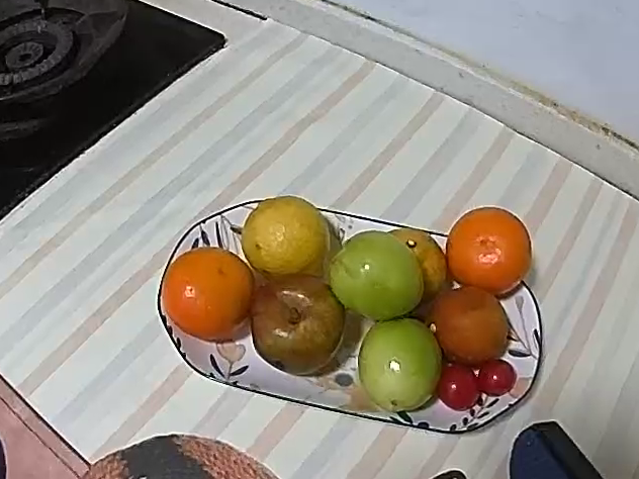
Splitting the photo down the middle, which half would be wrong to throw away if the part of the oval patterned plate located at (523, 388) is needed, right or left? right
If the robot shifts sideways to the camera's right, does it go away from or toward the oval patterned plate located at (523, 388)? toward
